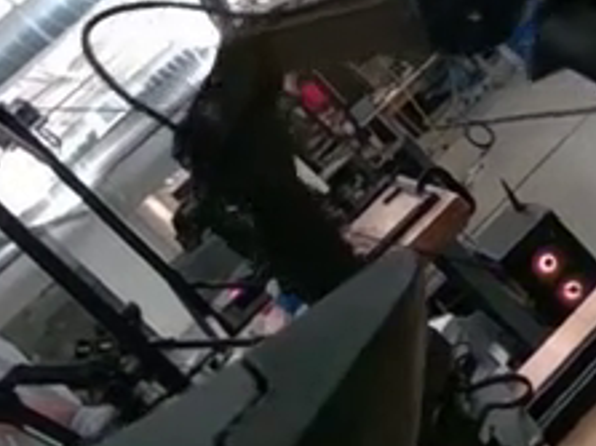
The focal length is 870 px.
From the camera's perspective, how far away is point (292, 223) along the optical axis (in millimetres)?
676

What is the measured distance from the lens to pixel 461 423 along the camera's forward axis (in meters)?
0.74

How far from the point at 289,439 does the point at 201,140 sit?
609mm

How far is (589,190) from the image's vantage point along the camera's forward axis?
392.9 cm

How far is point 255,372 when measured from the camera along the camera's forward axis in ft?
0.25

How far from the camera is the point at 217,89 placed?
658 mm

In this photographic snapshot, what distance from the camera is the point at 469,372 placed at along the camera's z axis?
2.625 ft

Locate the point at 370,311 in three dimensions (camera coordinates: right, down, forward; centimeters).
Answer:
(0.7, 0.9, 8.7)

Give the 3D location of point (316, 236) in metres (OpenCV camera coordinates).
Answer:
(0.017, 0.009, 0.683)

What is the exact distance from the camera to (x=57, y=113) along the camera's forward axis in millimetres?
5035

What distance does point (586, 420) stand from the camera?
73.1 cm

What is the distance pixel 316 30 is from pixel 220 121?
10.5cm

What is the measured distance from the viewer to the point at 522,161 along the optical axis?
4979 mm

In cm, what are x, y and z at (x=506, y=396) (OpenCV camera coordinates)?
(19.0, 15.9, 78.9)

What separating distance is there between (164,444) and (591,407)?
74.1cm

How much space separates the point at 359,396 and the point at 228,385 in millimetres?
11
